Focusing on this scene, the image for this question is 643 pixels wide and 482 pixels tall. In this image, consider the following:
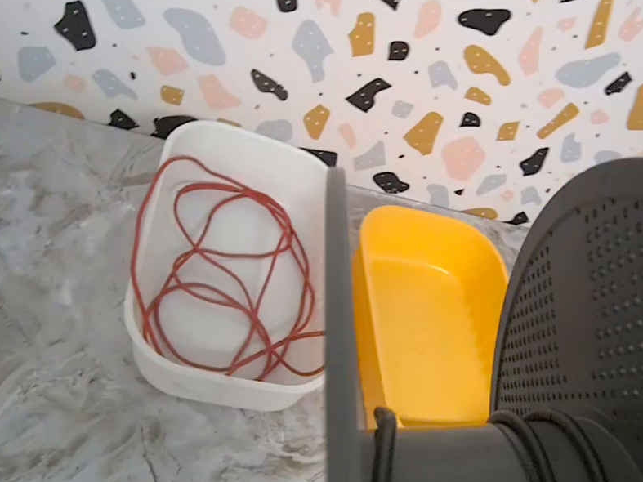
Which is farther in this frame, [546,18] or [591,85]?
[591,85]

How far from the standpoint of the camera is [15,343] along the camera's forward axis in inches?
16.30

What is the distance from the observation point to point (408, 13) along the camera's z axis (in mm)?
527

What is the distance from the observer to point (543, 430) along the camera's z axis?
0.12 meters

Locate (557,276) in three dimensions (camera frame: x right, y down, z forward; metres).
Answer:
(0.065, 0.010, 0.145)

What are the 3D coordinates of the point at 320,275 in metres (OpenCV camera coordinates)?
(0.001, 0.034, 0.520)

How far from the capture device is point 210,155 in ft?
1.77

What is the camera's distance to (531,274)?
164 mm

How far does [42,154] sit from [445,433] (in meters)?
0.49

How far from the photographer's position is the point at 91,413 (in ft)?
1.31

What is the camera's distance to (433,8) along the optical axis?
52.5 centimetres

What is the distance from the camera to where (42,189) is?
0.50 m

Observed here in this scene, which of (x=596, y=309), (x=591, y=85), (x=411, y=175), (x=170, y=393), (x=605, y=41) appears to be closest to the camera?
(x=596, y=309)

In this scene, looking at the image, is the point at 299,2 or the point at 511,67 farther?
the point at 511,67

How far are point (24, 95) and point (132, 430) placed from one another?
32.9 cm

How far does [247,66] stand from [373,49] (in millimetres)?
121

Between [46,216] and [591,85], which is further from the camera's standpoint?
[591,85]

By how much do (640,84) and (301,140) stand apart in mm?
374

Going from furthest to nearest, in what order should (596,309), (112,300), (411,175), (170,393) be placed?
(411,175) > (112,300) > (170,393) > (596,309)

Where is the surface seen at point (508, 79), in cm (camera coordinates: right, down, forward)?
(19.7, -15.3, 58.5)

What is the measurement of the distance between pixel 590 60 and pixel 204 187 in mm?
409

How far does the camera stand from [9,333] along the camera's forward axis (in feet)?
1.37

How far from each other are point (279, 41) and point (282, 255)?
18.4cm
